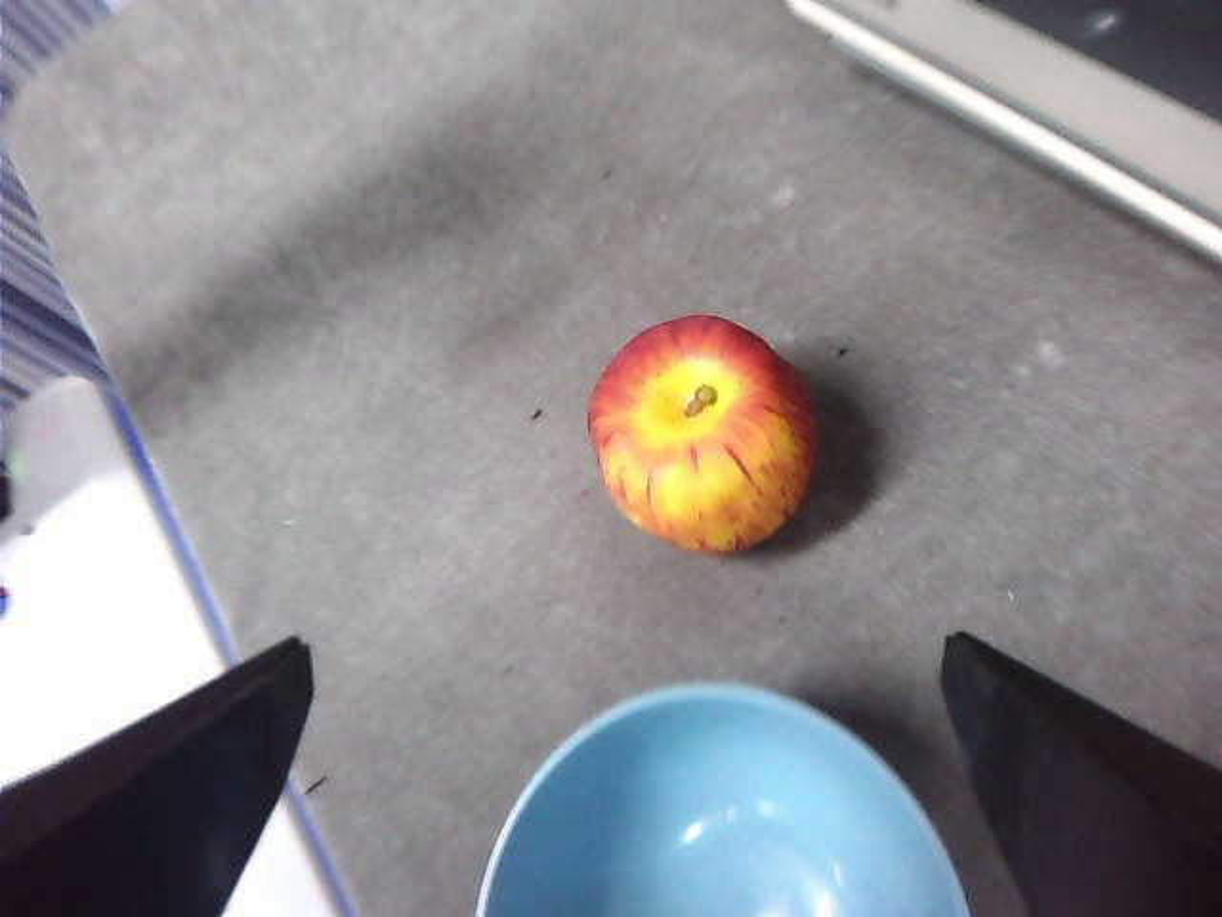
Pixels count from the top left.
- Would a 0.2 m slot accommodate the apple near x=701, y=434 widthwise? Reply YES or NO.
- YES.
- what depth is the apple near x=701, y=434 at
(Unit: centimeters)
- Roughly 25.4 cm.
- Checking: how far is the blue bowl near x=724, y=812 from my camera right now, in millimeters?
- Roughly 263 mm.
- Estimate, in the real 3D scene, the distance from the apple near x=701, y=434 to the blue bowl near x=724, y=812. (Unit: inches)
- Roughly 4.5 in.
